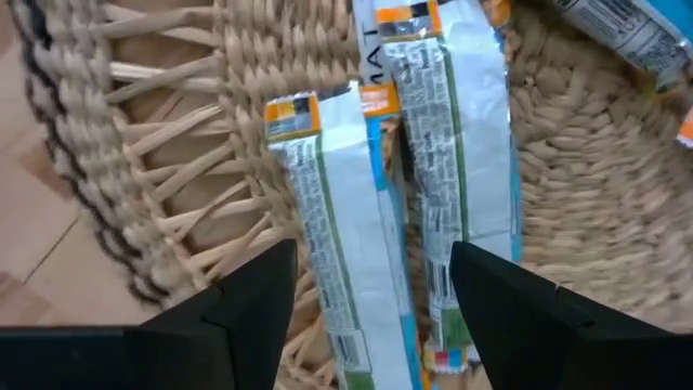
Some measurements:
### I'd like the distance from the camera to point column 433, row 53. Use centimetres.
~10 centimetres

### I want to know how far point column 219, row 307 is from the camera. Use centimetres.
~6 centimetres

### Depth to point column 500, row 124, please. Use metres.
~0.11 metres

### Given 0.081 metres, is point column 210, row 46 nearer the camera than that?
nope

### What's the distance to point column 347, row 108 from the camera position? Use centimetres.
~11 centimetres

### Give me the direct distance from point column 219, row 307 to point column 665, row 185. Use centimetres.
~16 centimetres

